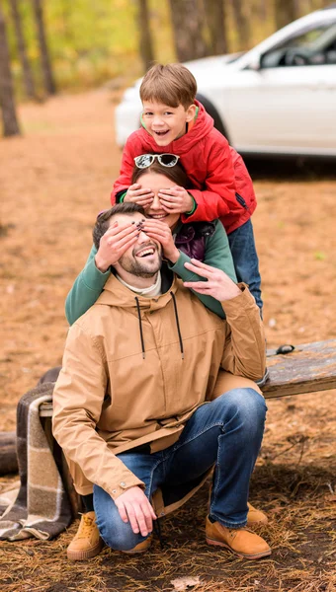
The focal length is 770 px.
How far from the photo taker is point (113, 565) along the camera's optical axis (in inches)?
125

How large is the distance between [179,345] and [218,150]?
87 centimetres

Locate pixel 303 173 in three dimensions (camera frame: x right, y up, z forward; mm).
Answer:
(1797, 1627, 10117)

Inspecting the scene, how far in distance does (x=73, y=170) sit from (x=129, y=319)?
865 cm

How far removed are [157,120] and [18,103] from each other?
28.4 m

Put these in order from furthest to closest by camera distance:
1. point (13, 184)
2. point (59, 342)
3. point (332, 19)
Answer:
point (13, 184)
point (332, 19)
point (59, 342)

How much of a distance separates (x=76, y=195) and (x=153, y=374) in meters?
7.04

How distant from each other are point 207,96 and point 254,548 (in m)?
7.21

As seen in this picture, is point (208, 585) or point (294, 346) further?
point (294, 346)

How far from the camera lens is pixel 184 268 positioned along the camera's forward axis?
10.2 feet

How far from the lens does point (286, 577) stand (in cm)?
295

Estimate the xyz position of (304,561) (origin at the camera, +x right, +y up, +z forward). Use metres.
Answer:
(0.55, -1.07, 3.06)

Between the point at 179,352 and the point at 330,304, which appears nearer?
the point at 179,352

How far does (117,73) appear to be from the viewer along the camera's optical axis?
36.7 m

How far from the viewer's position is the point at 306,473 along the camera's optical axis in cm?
392

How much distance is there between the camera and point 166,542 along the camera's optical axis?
3350 mm

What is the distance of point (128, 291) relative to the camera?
308 cm

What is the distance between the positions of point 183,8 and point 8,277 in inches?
285

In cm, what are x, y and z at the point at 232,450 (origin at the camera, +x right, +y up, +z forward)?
(26, -62, 304)

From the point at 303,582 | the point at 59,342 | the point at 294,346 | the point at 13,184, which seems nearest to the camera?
the point at 303,582

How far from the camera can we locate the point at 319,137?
29.2 feet

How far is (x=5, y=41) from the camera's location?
14953mm

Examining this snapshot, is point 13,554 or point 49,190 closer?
point 13,554
